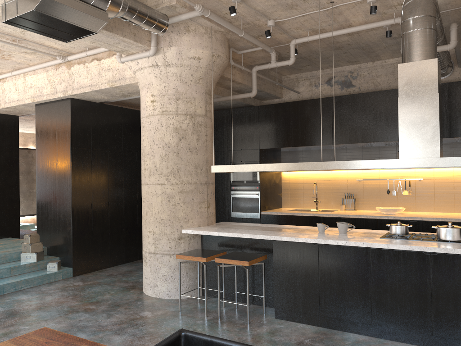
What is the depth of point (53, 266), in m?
6.526
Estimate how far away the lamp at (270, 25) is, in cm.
552.5
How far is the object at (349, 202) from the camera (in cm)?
774.9
